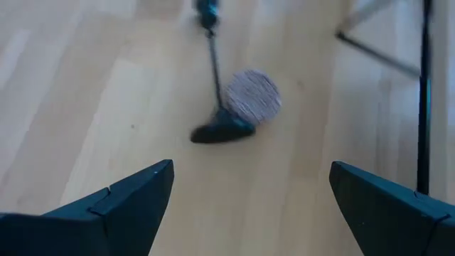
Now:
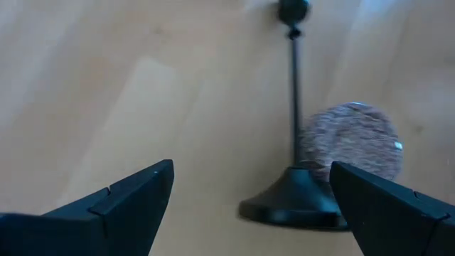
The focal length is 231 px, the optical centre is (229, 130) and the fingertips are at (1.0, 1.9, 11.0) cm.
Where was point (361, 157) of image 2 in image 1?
[256, 102]
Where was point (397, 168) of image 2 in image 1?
[277, 106]
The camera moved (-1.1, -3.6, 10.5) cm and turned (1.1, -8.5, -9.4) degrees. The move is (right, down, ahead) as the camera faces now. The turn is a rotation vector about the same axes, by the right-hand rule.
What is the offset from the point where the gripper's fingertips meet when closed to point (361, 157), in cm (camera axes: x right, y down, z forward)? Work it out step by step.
Match in image 1: (256, 102)
Lens distortion: small
Corrected for the turn = (256, 102) rotated by (-1.1, 8.5, 9.4) degrees = (295, 113)
Parallax in x = 295 - 361 = -66 px
Pixels from centre = 295 - 229 = 66 px
Depth = (focal length * move right - pixels from centre * move ahead) / parallax = (231 * (-1.1) - 66 * 10.5) / (-66) = (-254.1 - 693) / (-66) = -947.1 / (-66) = 14.3 cm
Right of the camera = (x - centre x) * depth / focal length = (361 - 229) * 14.3 / 231 = 8.2 cm
Down from the camera = (y - centre y) * depth / focal length = (157 - 130) * 14.3 / 231 = 1.7 cm
From the fingertips = (right, down, depth) - fingertips = (8.2, 1.7, 14.3) - (1.0, 1.9, 11.0) = (7.2, -0.2, 3.3) cm
Would closing now pinch that exact spot? no
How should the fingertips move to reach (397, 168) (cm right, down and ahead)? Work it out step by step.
Match in image 1: (277, 106)
Lens distortion: small
Corrected for the turn = (277, 106) rotated by (-1.1, 8.5, 9.4) degrees = (317, 121)
Parallax in x = 317 - 397 = -80 px
Pixels from centre = 317 - 229 = 88 px
Depth = (focal length * move right - pixels from centre * move ahead) / parallax = (231 * (-1.1) - 88 * 10.5) / (-80) = (-254.1 - 924) / (-80) = -1178.1 / (-80) = 14.7 cm
Right of the camera ≈ 10.8 cm
Down from the camera ≈ 2.5 cm
From the fingertips = (right, down, depth) - fingertips = (10.8, 2.5, 14.7) - (1.0, 1.9, 11.0) = (9.8, 0.6, 3.7) cm
Would closing now pinch that exact spot? no
